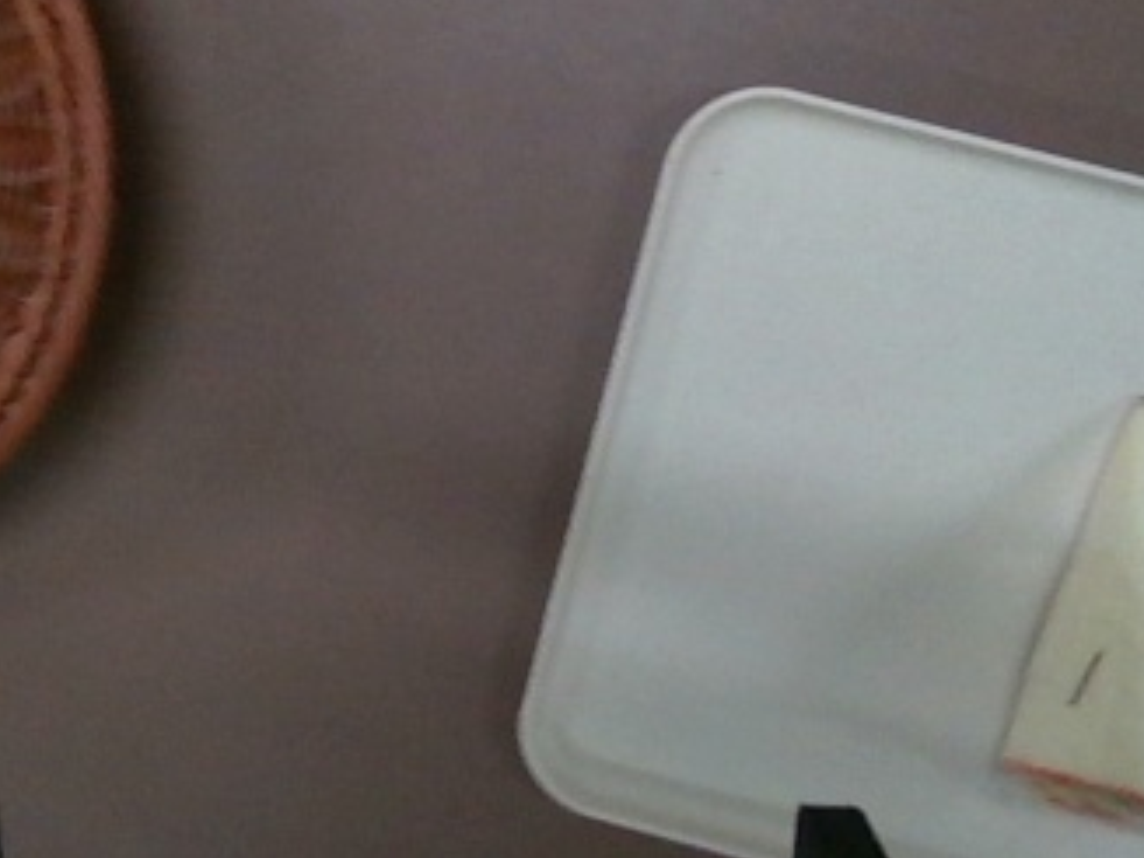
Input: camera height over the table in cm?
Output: 47.5 cm
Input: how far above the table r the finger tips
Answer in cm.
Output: 32.3 cm
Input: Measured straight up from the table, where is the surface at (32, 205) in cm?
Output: 1.6 cm
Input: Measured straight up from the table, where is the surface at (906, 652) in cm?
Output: 0.0 cm
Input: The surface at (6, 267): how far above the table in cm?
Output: 1.6 cm
